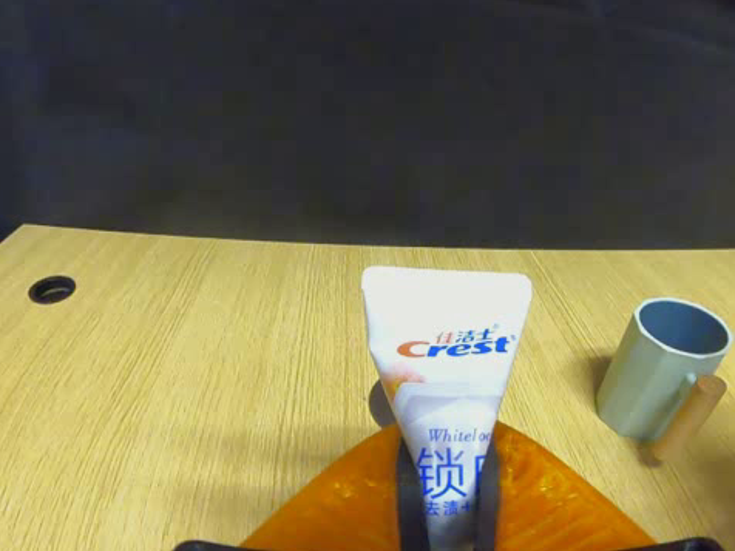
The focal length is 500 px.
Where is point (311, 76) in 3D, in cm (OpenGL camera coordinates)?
(-5.8, 20.8, -42.4)

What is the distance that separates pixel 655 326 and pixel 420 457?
0.324 meters

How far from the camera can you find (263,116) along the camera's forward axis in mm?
455

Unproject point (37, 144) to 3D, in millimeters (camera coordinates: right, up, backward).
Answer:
(-396, 154, -468)

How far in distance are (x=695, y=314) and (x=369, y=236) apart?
0.358 meters

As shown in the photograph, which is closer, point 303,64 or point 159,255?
point 303,64

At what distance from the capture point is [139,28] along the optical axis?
0.380 metres

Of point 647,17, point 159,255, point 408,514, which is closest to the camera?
point 408,514

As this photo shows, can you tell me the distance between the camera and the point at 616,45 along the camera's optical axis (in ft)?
1.266

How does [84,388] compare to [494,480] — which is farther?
[84,388]

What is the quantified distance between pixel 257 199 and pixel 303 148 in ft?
0.291

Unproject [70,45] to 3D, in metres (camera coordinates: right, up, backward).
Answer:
(-0.317, 0.245, -0.385)

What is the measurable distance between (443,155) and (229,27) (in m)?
0.259

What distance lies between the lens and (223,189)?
519 millimetres

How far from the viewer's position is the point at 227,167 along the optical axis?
499 millimetres

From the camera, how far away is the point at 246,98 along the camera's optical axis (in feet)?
1.443

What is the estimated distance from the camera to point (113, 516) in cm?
26.8

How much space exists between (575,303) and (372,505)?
0.448 metres

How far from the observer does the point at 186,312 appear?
46.3cm

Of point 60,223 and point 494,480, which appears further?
point 60,223

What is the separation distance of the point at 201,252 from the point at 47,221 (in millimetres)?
237

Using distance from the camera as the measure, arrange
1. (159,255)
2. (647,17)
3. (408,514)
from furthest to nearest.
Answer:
(159,255) > (647,17) > (408,514)

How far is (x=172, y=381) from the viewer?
15.16 inches
